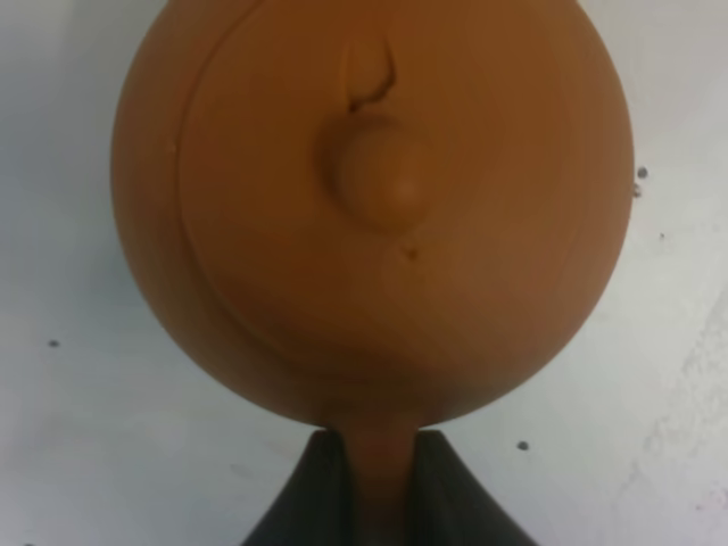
[request] I'd like to know which is nearer the camera: the spot at (101,507) or the spot at (69,109).
Options: the spot at (69,109) | the spot at (101,507)
[reply] the spot at (69,109)
[request] How far is the spot at (597,328) from me, looking through this camera?
Options: 7.8 inches | 5.0 inches
[reply] 7.8 inches
[request] Work out how far the spot at (10,468) is from the camera's viewpoint.
Options: 8.0 inches | 27.1 inches | 14.7 inches | 50.0 inches
[reply] 8.0 inches
